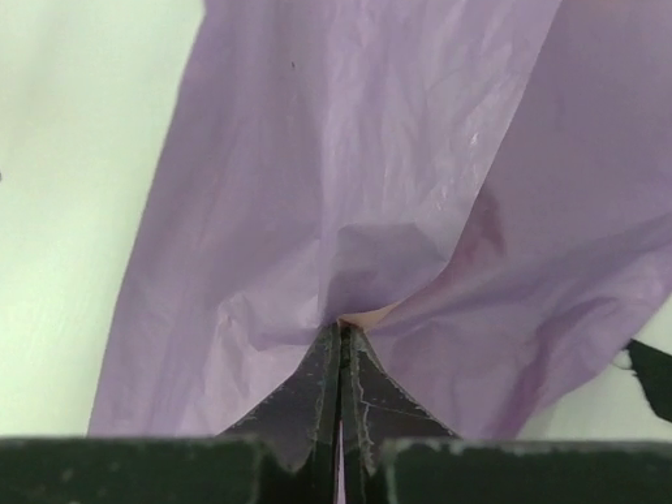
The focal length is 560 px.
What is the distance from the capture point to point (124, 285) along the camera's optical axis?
29.1cm

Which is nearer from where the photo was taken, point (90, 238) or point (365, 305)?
point (365, 305)

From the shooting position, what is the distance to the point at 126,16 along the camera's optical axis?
32.9 cm

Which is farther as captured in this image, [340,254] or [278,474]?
[340,254]

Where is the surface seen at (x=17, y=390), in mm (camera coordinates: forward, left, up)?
(298, 169, -74)

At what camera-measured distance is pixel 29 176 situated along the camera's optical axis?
1.066ft

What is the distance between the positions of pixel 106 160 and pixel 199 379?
0.444 feet

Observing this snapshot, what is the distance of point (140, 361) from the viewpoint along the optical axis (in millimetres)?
280

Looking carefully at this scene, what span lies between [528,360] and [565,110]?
95 mm

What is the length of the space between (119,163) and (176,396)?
13.1cm

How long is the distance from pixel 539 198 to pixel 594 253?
32 millimetres

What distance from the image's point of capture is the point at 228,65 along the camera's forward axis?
287mm

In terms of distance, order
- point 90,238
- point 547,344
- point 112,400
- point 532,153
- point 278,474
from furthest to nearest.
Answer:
point 90,238 > point 112,400 > point 547,344 > point 532,153 > point 278,474

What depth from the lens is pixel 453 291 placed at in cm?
20.3

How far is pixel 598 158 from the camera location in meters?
0.202

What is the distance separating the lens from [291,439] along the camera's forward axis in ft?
0.248

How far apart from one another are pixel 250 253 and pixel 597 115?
0.153 m

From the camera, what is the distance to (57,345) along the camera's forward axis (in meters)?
0.297

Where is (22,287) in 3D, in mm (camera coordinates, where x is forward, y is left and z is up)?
(311, 172, -20)

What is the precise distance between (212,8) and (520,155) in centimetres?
19.1

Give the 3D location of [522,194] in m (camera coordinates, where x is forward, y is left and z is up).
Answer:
(0.200, -0.067, 0.020)

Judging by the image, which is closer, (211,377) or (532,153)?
(532,153)

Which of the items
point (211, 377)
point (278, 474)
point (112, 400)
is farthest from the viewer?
point (112, 400)
